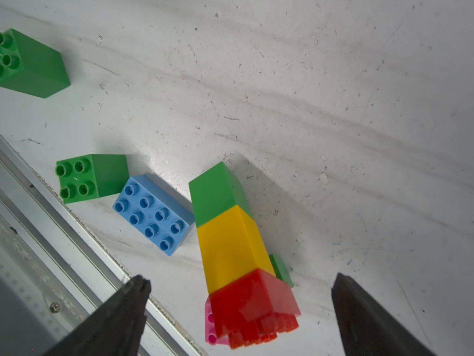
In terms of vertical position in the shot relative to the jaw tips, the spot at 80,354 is further down.
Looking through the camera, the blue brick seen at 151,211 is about 17.3 cm away.
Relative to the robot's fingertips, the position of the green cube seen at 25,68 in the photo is higher.
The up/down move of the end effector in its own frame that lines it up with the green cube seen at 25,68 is 8.1 cm up.
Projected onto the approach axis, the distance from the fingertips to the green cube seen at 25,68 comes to 11.5 cm.
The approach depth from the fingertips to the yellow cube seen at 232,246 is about 2.7 cm.
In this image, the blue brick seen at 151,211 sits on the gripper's left.
